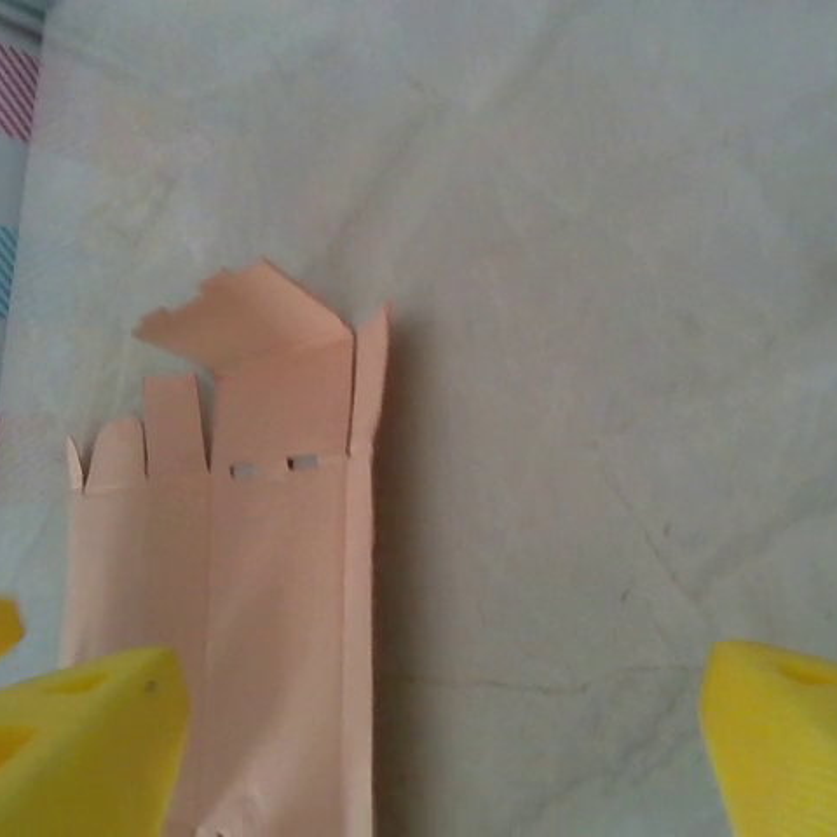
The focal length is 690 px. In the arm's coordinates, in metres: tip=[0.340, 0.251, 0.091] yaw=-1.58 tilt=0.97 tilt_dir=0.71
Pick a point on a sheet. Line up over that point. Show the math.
Sheet: pixel (272, 576)
Going straight down, the gripper lands at: (691, 634)
Offset right in the image ≈ -0.164 m
Offset up in the image ≈ 0.012 m
Image right, in the arm's axes = (cos(yaw), sin(yaw)) = (cos(-1.58), sin(-1.58)) = (-0.009, -1.000)
Image up, in the arm's axes = (-sin(yaw), cos(yaw)) = (1.000, -0.009)
Move = offset right * image right + offset up * image up = -0.164 * (-0.009, -1.000) + 0.012 * (1.000, -0.009) = (0.013, 0.164) m
Goal = tip + move = (0.340, 0.251) + (0.013, 0.164) = (0.353, 0.415) m
Length of the move = sqrt(0.013^2 + 0.164^2) = 0.165 m
Lined up already (within 0.02 m)? 0.165 >= 0.02, so no
